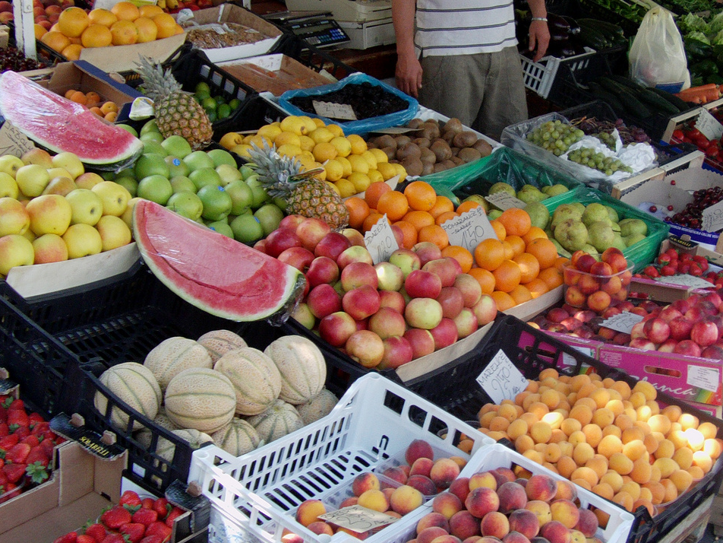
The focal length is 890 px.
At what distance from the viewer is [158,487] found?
2103mm

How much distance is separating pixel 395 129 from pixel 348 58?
48.7 inches

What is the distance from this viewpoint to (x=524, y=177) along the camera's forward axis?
13.9ft

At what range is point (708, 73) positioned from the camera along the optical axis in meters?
6.12

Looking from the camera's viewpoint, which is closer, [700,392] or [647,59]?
[700,392]

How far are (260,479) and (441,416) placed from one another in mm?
499

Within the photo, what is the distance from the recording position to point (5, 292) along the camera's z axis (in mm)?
2390

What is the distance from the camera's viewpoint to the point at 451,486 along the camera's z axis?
2124 millimetres

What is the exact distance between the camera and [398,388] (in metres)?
2.43

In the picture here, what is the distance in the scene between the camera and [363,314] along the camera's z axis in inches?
106

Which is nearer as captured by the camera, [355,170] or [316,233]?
[316,233]

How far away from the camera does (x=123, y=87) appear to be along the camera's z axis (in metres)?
3.79

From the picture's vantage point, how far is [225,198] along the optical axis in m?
3.10

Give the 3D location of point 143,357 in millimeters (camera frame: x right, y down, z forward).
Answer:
(-653, 256, 2691)

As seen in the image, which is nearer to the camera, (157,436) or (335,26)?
(157,436)

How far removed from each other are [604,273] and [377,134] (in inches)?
55.0

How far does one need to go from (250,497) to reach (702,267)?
93.0 inches

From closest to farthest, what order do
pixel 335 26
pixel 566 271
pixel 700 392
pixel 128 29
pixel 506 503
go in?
pixel 506 503
pixel 700 392
pixel 566 271
pixel 128 29
pixel 335 26

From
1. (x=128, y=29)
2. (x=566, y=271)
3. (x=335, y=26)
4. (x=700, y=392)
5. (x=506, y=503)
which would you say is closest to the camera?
(x=506, y=503)

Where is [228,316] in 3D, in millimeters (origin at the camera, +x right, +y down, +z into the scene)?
(-389, 132, 2617)

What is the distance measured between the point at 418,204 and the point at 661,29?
3.03m

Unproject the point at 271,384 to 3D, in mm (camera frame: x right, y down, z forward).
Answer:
(-240, 303, 2394)

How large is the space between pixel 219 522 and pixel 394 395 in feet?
2.08
